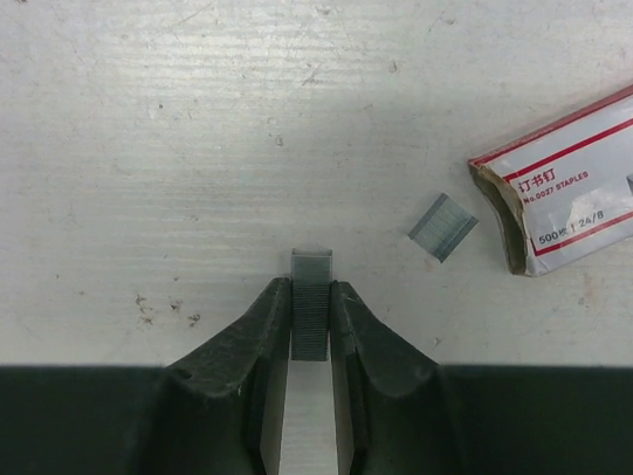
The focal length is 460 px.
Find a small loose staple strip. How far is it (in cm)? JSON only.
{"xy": [442, 226], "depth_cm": 14.4}
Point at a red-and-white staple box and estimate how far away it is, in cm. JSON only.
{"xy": [603, 174], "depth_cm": 12.9}
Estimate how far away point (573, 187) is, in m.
0.13
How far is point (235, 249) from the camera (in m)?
0.15
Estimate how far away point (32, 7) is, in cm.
13.1
